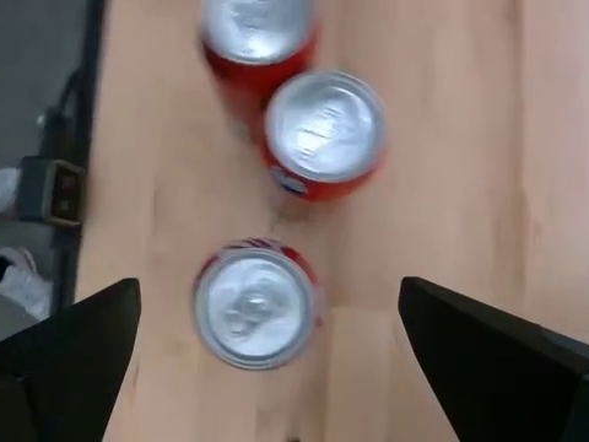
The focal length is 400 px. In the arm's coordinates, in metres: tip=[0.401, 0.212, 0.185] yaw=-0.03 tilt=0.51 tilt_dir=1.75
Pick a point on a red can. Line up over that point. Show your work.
Red can: pixel (258, 36)
Spot straight below the gripper: (278, 287)
Offset right in the picture ≈ -0.009 m
Offset up in the picture ≈ 0.122 m
Picture right, in the arm's axes = (cos(yaw), sin(yaw)) = (cos(-0.03), sin(-0.03)) = (1.000, -0.030)
Picture up, in the arm's axes = (-sin(yaw), cos(yaw)) = (0.030, 1.000)
Move = offset right × picture right + offset up × picture up = -0.009 × (1.000, -0.030) + 0.122 × (0.030, 1.000) = (-0.005, 0.122) m
New position = tip + move = (0.401, 0.212) + (-0.005, 0.122) = (0.396, 0.334) m
Length of the move = √((-0.005)² + 0.122²) = 0.122 m
Lined up before the move (within 0.02 m)? 0.122 ≥ 0.02, so no
